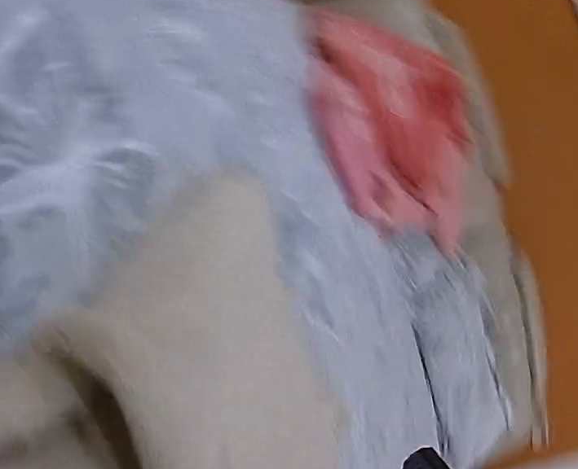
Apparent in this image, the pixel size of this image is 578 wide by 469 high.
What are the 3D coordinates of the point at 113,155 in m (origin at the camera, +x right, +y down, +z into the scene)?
(-0.075, -0.036, 0.209)

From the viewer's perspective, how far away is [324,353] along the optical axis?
0.43 m

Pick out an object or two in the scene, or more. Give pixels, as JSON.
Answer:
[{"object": "sweater", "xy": [195, 397]}]

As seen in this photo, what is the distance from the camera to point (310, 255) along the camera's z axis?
48.2 centimetres

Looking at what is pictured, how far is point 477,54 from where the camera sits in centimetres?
176.5

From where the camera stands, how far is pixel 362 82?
1147 mm

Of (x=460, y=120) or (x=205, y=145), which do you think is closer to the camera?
(x=205, y=145)

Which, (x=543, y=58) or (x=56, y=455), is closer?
(x=56, y=455)

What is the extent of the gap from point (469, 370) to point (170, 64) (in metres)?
1.35

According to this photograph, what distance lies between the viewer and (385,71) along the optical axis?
4.036 ft

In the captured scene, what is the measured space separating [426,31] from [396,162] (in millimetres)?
667

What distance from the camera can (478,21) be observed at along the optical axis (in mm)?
1744

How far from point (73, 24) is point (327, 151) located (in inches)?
23.87

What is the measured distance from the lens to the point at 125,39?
10.11 inches

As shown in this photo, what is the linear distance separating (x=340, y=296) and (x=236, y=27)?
31.9 centimetres

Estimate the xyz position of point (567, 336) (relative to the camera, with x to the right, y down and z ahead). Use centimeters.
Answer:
(122.5, 38.3, 189.6)

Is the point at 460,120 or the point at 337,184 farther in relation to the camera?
the point at 460,120

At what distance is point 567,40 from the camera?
1.68 m
